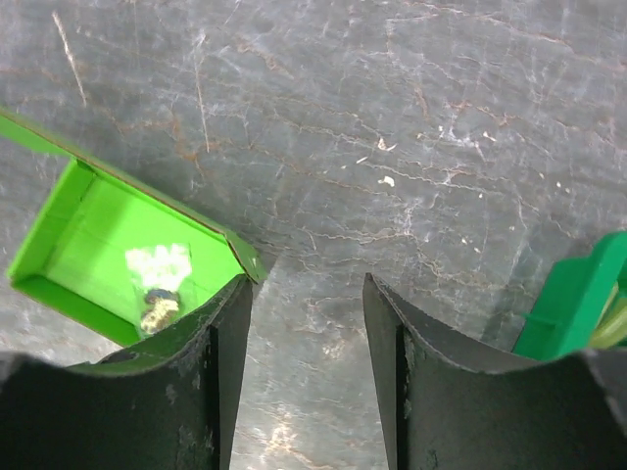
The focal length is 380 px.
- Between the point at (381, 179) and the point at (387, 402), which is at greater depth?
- The point at (381, 179).
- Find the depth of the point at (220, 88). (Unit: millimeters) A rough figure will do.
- Approx. 258 mm.
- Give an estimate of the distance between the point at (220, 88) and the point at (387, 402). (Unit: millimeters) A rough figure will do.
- Approx. 227 mm.
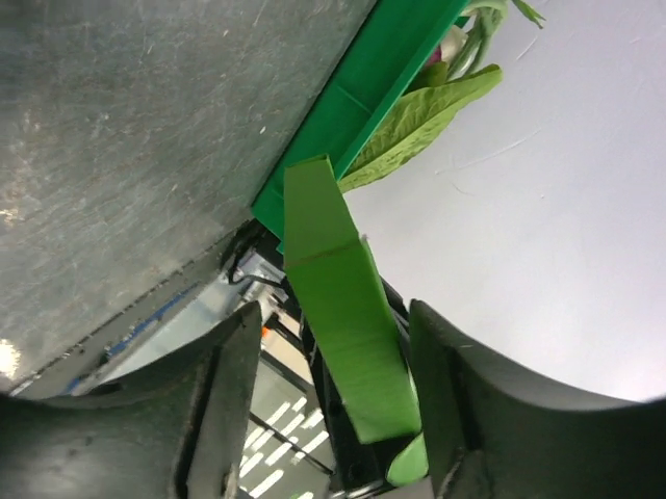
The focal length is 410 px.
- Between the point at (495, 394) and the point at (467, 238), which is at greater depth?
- The point at (467, 238).
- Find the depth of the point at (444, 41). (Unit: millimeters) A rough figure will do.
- Approx. 425 mm.
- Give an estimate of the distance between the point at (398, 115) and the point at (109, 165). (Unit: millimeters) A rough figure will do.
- Approx. 270 mm.
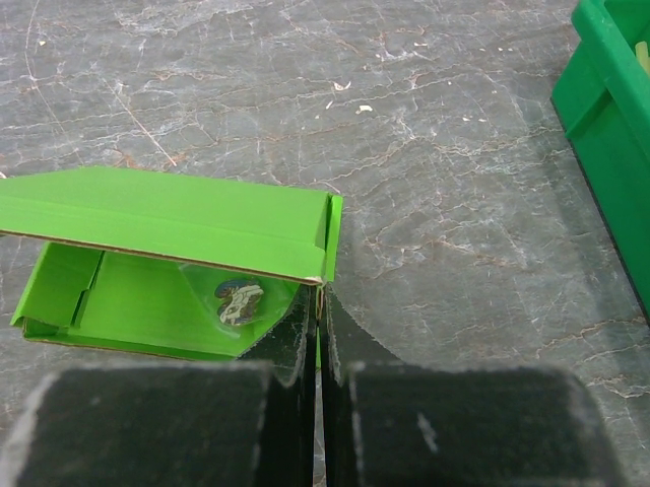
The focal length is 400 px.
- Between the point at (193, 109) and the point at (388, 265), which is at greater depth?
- The point at (193, 109).
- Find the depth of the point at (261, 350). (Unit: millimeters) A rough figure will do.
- Approx. 87 mm.
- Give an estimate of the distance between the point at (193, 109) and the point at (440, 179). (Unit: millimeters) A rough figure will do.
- Approx. 159 mm.
